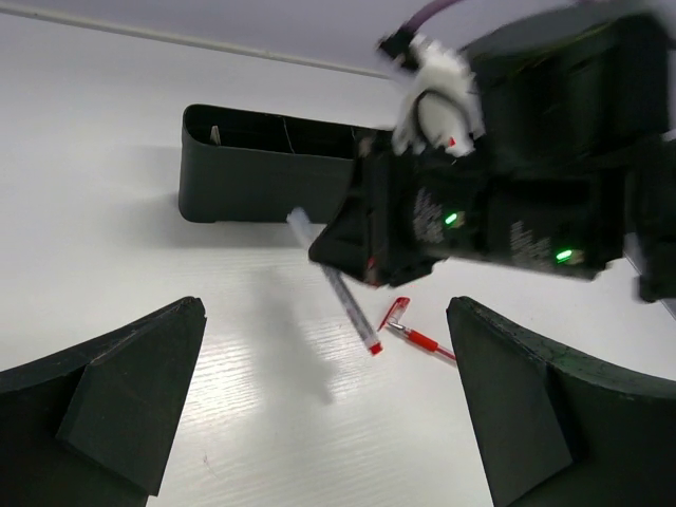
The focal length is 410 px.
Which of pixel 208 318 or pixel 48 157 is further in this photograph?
pixel 48 157

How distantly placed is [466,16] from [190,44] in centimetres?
45.3

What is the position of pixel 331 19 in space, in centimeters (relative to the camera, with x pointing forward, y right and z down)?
(62.1, -1.5, -36.3)

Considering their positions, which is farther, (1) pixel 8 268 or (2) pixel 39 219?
(2) pixel 39 219

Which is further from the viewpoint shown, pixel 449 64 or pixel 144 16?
pixel 144 16

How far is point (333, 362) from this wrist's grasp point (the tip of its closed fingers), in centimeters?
21.6

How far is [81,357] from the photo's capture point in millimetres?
90

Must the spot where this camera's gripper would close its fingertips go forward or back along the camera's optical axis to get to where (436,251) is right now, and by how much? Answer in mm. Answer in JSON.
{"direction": "forward", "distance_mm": 91}

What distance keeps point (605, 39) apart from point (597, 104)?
0.021 meters

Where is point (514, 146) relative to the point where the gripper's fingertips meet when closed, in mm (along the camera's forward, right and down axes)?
(14, 75, -61)

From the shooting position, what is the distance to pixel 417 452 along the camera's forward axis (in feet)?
1.098

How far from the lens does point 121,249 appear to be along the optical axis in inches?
13.49

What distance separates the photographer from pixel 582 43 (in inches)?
5.39

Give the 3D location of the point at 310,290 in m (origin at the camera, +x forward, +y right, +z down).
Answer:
(0.388, -0.029, 0.030)

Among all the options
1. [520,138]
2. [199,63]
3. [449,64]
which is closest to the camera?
[520,138]

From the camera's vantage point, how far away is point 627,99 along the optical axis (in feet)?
0.478

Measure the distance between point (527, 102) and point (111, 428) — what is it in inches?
6.50

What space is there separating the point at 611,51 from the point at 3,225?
1.311ft

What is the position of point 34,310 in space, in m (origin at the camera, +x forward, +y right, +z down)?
(0.291, -0.219, 0.036)

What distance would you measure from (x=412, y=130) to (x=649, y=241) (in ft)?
0.423

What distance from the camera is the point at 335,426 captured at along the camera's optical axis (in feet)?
1.057

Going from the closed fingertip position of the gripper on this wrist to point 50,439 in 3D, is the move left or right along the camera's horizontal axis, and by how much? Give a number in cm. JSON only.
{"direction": "left", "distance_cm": 4.6}

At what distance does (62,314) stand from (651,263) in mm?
354

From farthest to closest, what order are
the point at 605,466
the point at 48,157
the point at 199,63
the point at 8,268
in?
1. the point at 199,63
2. the point at 48,157
3. the point at 8,268
4. the point at 605,466

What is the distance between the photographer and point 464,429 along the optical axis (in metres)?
0.363

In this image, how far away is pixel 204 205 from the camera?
1.210 feet

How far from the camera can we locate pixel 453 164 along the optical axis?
8.84 inches
